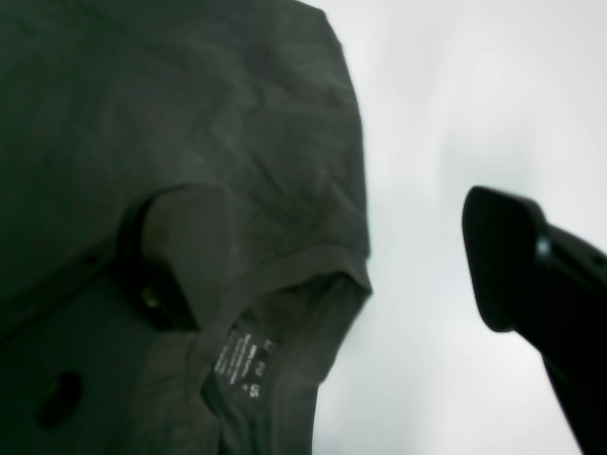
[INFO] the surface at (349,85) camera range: 0.25 metres
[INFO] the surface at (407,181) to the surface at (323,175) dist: 0.06 metres
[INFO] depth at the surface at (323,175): 0.24 metres
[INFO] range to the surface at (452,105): 0.24 metres
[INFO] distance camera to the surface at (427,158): 0.24 metres
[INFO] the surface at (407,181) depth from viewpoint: 0.24 metres
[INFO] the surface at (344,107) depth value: 0.25 metres
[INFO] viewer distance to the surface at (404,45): 0.25 metres
